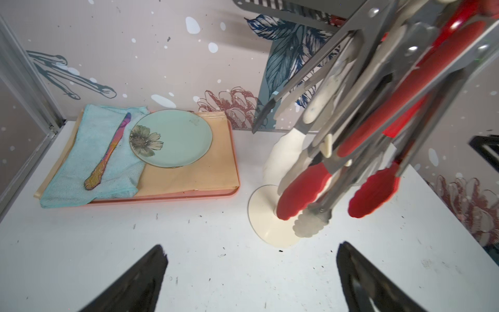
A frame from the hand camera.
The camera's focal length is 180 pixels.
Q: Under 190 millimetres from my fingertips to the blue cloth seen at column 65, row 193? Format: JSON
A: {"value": false}
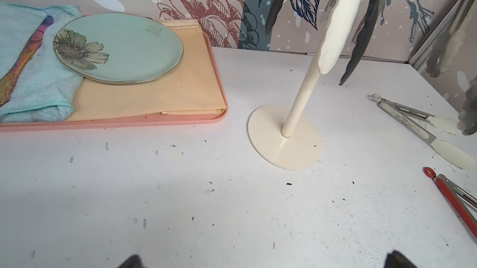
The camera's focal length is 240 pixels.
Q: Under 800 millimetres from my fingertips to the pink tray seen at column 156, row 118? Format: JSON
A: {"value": true}
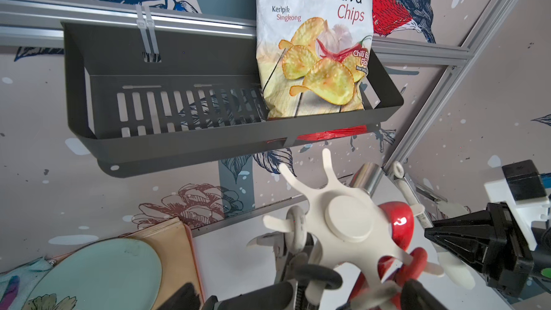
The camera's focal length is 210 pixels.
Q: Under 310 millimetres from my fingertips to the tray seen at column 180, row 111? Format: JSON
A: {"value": true}
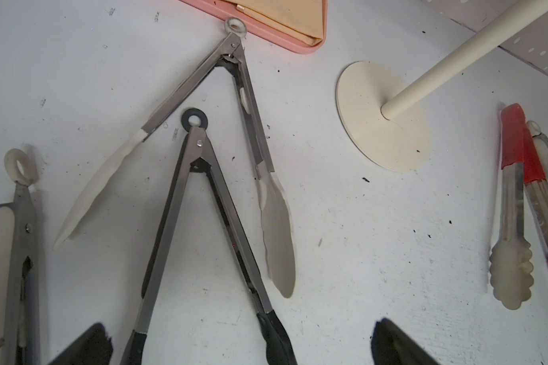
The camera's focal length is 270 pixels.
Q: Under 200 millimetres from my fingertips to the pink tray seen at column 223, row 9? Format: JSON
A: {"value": false}
